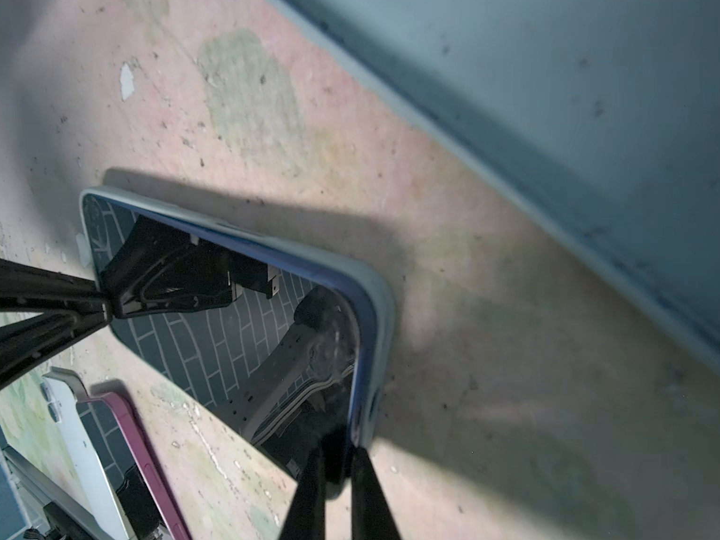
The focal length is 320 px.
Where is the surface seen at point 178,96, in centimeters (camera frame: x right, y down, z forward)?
(-6.5, -5.7, 11.0)

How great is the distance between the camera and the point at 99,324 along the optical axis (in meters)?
0.126

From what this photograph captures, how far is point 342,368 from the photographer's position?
9.5 centimetres

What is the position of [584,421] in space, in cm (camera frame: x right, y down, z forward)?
(5.0, 3.2, 7.6)

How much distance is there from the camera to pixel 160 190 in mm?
126

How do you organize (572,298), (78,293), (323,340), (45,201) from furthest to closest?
(45,201)
(78,293)
(323,340)
(572,298)

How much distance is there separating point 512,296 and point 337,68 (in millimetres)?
68

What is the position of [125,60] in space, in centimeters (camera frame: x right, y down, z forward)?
(-9.1, -7.5, 11.8)

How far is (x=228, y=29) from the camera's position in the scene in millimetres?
95

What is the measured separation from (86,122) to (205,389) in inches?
5.02

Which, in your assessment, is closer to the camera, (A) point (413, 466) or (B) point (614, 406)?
(B) point (614, 406)

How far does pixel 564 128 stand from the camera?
0.216 ft

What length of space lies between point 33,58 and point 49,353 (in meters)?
0.138

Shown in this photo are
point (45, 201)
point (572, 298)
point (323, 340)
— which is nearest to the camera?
point (572, 298)

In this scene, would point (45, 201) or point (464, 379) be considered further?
point (45, 201)

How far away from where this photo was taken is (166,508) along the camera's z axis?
0.183m

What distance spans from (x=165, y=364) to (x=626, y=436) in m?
0.168

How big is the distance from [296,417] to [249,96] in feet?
0.322

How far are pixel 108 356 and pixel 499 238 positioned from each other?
22.8 cm

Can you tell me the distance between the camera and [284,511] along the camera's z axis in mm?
137

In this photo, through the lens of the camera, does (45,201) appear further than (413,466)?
Yes

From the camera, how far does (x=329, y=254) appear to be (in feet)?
0.311

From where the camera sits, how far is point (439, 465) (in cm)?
9.5
